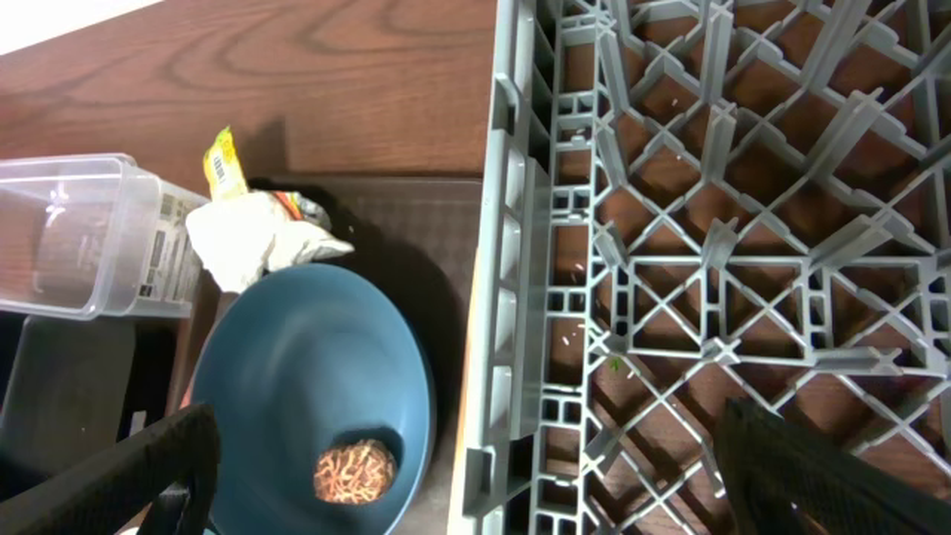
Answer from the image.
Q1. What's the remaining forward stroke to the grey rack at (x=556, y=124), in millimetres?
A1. roughly 264 millimetres

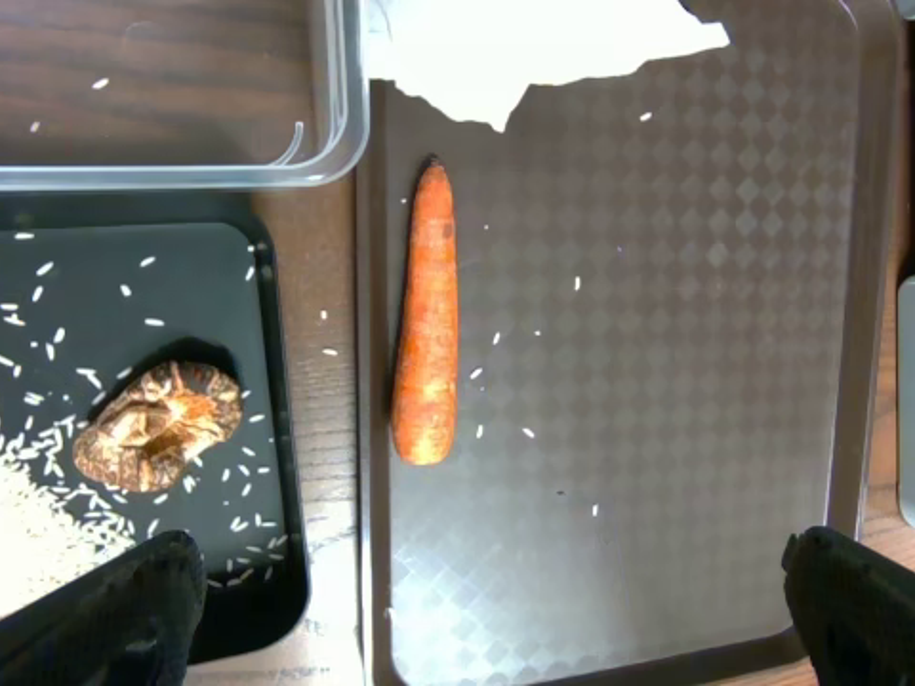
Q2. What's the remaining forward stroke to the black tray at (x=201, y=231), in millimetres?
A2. roughly 185 millimetres

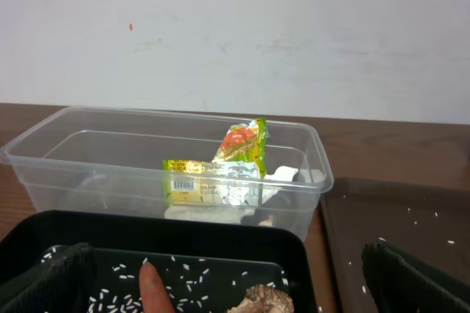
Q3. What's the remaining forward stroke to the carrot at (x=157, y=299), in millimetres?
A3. roughly 84 millimetres

